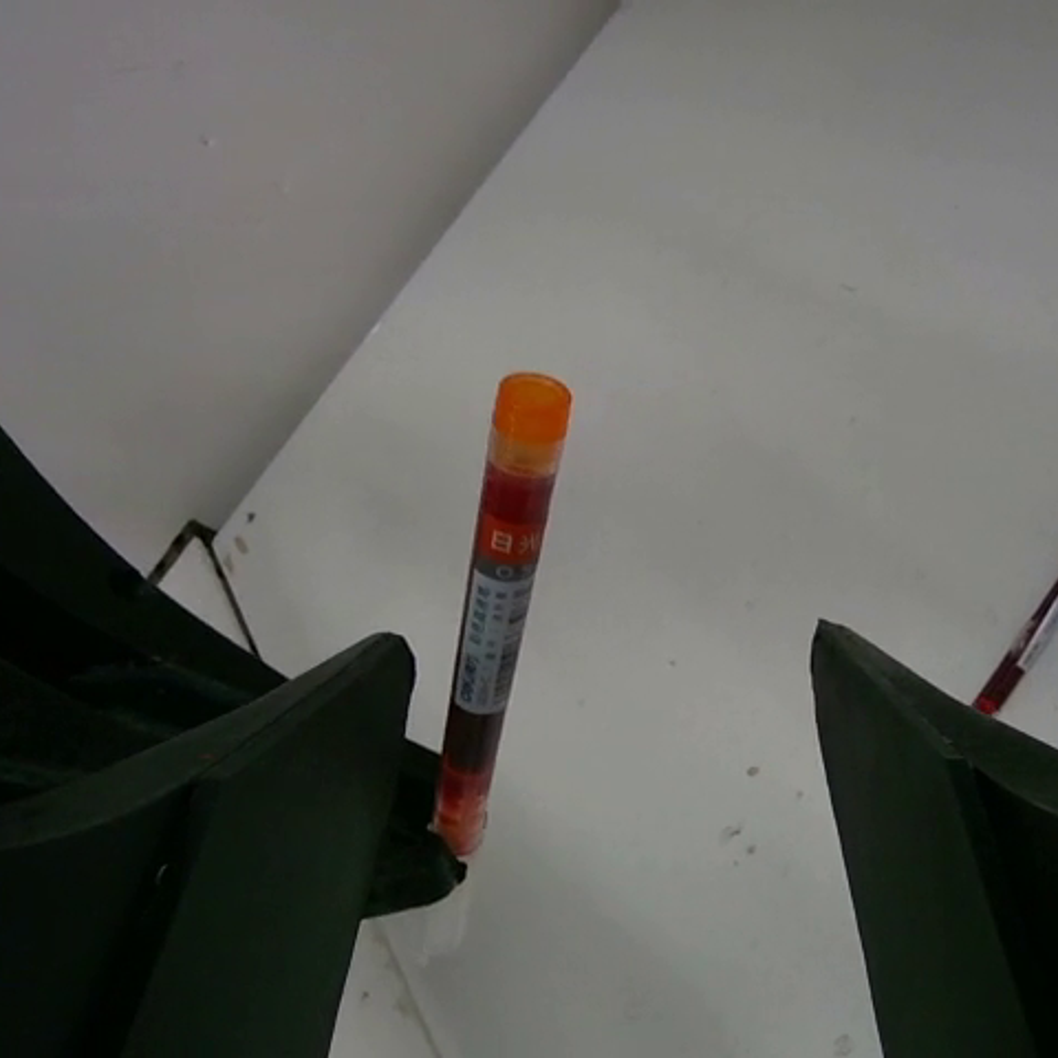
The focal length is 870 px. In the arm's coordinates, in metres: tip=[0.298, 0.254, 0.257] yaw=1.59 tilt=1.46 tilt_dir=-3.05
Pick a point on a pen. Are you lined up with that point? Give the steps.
Pen: pixel (1030, 640)
Where the gripper would land if lowered straight down: (610, 647)
Gap right in the image ≈ 0.040 m
Gap up in the image ≈ 0.077 m
Image right, in the arm's axes = (cos(yaw), sin(yaw)) = (cos(1.59), sin(1.59)) = (-0.019, 1.000)
Image up, in the arm's axes = (-sin(yaw), cos(yaw)) = (-1.000, -0.019)
Move = gap right × image right + gap up × image up = 0.040 × (-0.019, 1.000) + 0.077 × (-1.000, -0.019) = (-0.078, 0.039) m
New position = tip + move = (0.298, 0.254) + (-0.078, 0.039) = (0.220, 0.293) m
Distance to move = √((-0.078)² + 0.039²) = 0.087 m
Lined up (within 0.02 m)? 0.087 ≥ 0.02, so no
